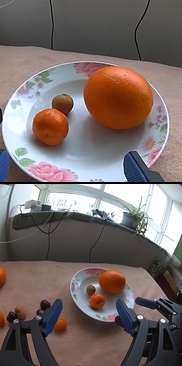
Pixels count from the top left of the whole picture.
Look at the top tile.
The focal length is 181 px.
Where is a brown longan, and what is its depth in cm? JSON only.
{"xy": [62, 103], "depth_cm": 21.1}
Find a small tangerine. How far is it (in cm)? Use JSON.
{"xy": [49, 126], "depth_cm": 17.3}
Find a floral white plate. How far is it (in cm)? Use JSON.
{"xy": [93, 154], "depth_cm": 17.7}
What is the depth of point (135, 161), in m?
0.096
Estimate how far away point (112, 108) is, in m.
0.165
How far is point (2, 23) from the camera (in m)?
0.526
